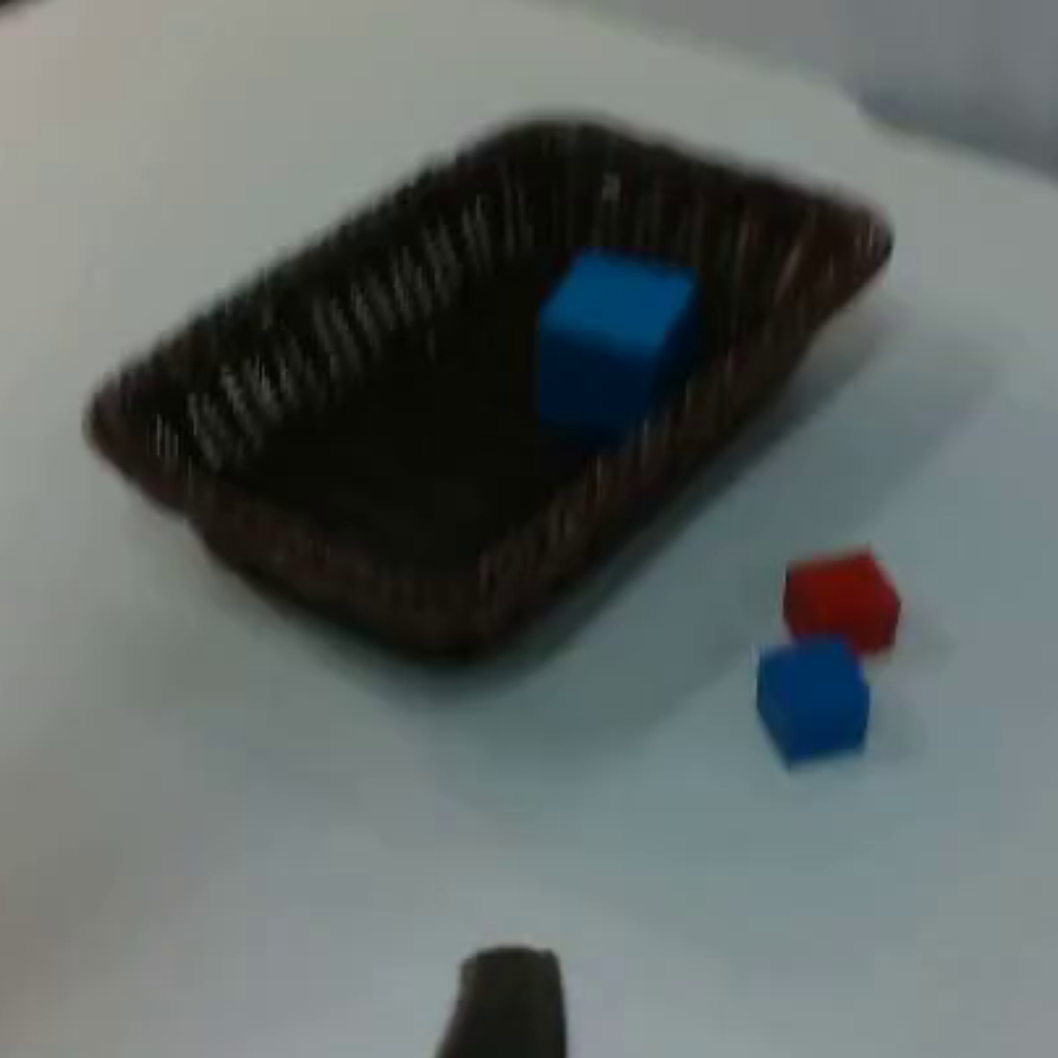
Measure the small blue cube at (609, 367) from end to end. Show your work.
Physical span: about 7.4 cm
Edge pixels: (597, 441), (629, 257)
Apparent span = sqrt((629 - 597)^2 + (441 - 257)^2) = 187 px
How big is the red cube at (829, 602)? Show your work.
Physical span: about 3.8 cm
Edge pixels: (784, 602), (899, 602)
Apparent span = 899 - 784 = 115 px
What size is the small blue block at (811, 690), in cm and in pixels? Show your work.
Physical span: about 3.8 cm
Edge pixels: (800, 641), (825, 754)
Apparent span = sqrt((825 - 800)^2 + (754 - 641)^2) = 116 px
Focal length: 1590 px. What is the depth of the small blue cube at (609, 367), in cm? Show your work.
Depth = focal length * physical span / apparent span = 1590 * 7.4 / 187 = 62.9 cm
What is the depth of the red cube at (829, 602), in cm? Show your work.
Depth = focal length * physical span / apparent span = 1590 * 3.8 / 115 = 52.5 cm
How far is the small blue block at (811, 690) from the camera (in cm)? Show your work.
Depth = focal length * physical span / apparent span = 1590 * 3.8 / 116 = 52.1 cm
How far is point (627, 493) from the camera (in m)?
0.557
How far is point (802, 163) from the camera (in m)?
0.819
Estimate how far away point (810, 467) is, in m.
0.638
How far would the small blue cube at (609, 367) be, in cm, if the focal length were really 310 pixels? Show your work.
Depth = focal length * physical span / apparent span = 310 * 7.4 / 187 = 12.3 cm
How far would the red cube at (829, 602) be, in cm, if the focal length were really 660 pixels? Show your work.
Depth = focal length * physical span / apparent span = 660 * 3.8 / 115 = 21.8 cm
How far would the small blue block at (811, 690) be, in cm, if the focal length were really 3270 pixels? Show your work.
Depth = focal length * physical span / apparent span = 3270 * 3.8 / 116 = 107.1 cm
